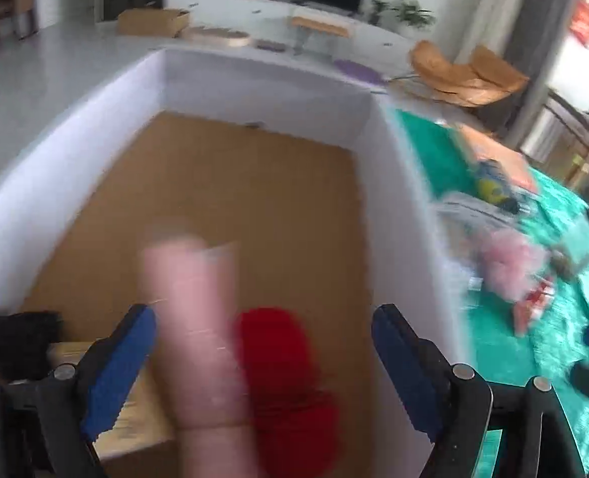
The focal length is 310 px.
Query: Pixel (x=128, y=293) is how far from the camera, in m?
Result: 0.217 meters
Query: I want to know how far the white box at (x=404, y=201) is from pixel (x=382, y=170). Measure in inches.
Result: 2.8 inches
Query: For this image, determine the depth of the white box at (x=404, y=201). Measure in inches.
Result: 9.7 inches
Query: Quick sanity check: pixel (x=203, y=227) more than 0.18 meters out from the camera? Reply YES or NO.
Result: YES
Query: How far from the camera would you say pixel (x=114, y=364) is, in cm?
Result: 7.0 centimeters
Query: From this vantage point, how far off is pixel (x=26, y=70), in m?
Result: 1.483 meters
